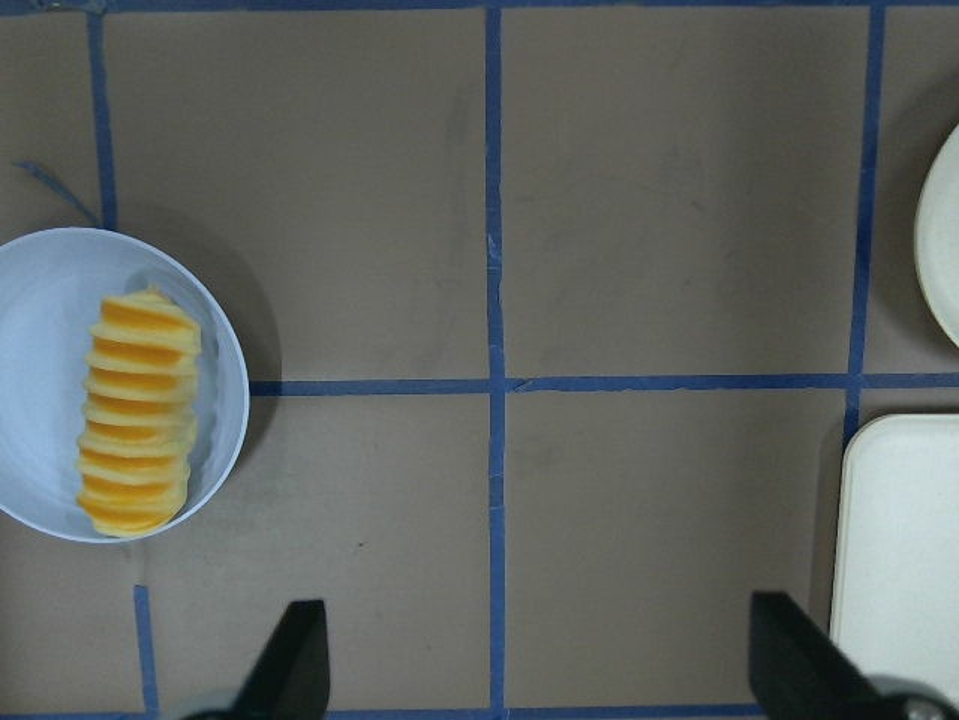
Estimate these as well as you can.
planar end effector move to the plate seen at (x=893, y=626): 27.1cm to the right, then 15.8cm down
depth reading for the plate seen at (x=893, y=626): 48.1cm
